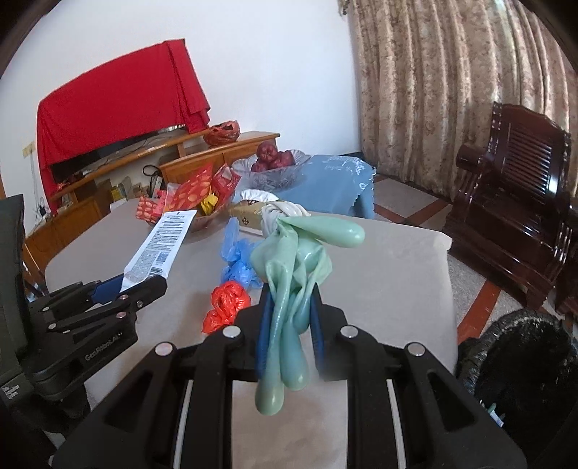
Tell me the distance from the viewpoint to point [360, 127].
It's roughly 2290 mm from the lens.
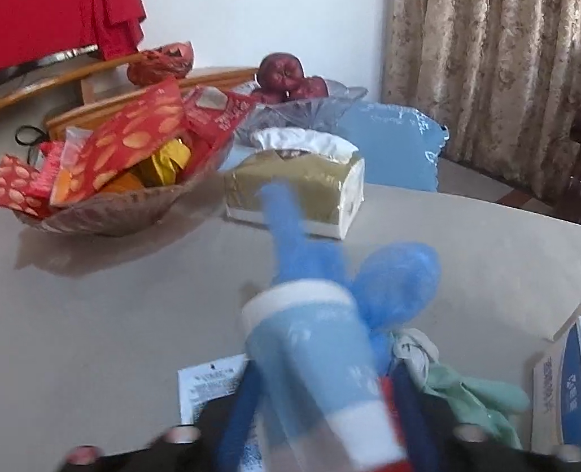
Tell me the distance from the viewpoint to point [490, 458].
It's roughly 55 mm from the lens.
